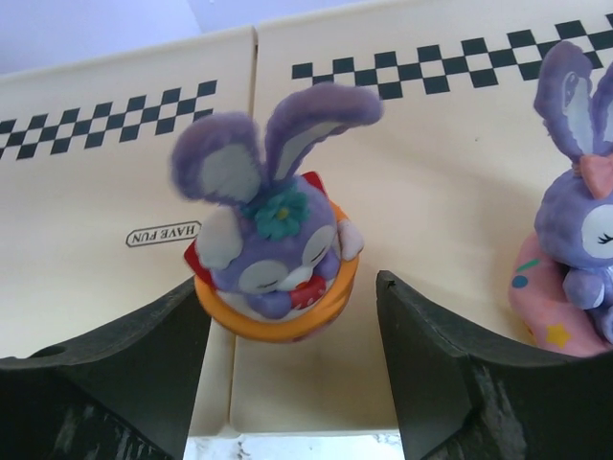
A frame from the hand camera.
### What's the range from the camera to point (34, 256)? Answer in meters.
~0.192 meters.

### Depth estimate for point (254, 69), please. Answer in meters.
~0.230 meters.

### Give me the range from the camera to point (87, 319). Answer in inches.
~6.6 inches.

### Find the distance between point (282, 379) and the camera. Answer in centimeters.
~13.9 centimeters.

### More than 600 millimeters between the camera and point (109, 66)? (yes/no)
No.

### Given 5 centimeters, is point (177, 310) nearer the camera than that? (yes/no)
No.

